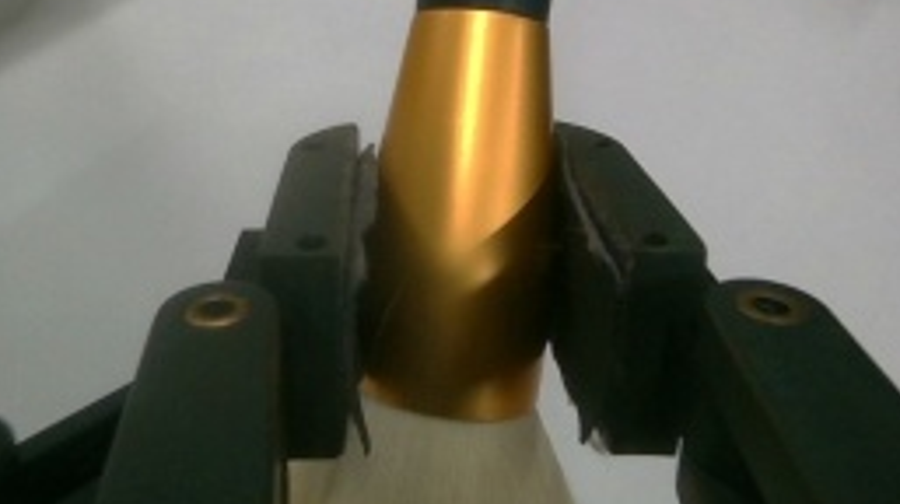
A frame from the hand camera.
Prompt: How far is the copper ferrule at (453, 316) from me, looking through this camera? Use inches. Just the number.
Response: 3.1

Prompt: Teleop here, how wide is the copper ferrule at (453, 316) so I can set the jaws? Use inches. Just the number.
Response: 0.7

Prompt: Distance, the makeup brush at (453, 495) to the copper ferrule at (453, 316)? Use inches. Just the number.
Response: 0.7

